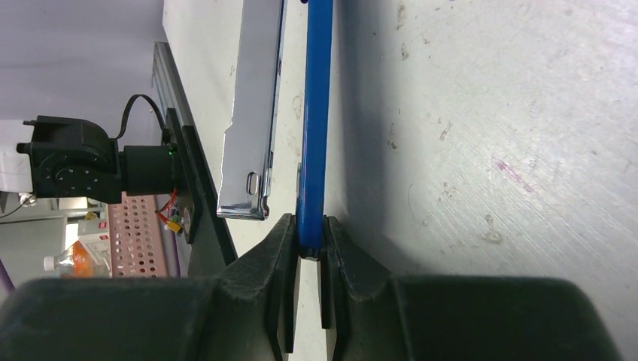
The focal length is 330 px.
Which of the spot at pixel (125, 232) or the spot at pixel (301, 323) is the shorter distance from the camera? spot at pixel (301, 323)
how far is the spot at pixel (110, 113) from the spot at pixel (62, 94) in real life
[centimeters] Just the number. 8.0
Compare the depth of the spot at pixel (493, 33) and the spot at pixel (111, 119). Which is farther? spot at pixel (111, 119)
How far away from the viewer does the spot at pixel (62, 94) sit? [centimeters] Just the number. 57.2
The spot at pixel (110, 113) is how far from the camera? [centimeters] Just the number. 63.1
